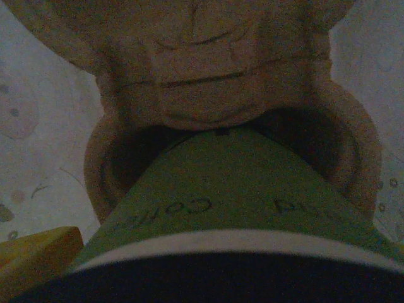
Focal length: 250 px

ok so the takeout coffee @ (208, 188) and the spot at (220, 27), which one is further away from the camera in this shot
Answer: spot at (220, 27)
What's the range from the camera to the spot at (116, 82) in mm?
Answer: 85
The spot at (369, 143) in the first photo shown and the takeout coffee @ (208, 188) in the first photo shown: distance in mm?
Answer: 64
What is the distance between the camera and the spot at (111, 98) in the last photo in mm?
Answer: 85
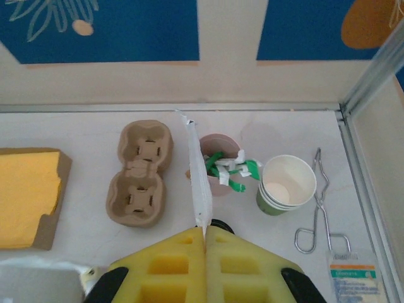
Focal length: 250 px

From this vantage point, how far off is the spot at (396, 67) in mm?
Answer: 510
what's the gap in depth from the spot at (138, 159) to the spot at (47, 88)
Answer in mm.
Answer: 140
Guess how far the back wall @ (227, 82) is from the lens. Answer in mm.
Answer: 614
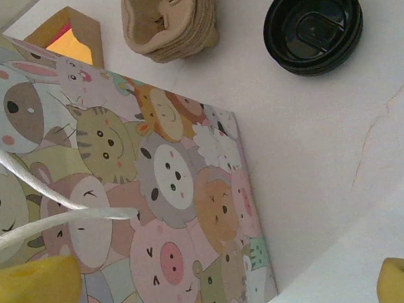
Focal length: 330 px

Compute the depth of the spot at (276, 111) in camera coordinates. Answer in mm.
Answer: 351
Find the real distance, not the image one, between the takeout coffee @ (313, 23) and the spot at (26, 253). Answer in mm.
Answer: 299
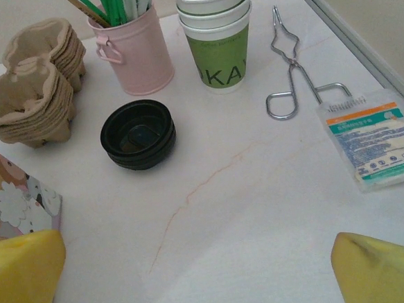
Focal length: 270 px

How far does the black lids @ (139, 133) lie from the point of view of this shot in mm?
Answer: 341
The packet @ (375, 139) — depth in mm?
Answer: 302
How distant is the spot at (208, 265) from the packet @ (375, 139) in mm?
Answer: 224
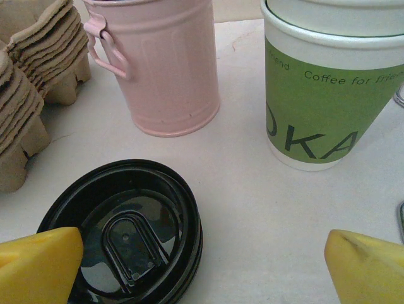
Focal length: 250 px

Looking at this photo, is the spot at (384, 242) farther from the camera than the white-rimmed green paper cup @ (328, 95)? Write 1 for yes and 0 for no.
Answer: 0
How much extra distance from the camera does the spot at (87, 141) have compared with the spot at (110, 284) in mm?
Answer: 105
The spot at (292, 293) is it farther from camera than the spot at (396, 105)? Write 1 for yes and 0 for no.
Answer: 0
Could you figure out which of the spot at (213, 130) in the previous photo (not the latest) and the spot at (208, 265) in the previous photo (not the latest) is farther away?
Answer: spot at (213, 130) in the previous photo (not the latest)
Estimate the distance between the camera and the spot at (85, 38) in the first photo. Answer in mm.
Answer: 80
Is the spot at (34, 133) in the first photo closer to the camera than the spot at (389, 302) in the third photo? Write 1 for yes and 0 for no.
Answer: 0
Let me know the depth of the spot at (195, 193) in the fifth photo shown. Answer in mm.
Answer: 187
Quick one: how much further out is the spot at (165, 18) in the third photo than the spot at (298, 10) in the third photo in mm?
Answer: 84
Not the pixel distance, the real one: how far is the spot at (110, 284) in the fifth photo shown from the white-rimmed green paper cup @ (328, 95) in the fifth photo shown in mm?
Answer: 151
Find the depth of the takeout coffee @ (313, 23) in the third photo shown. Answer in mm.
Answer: 310
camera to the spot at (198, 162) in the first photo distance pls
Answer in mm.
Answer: 73
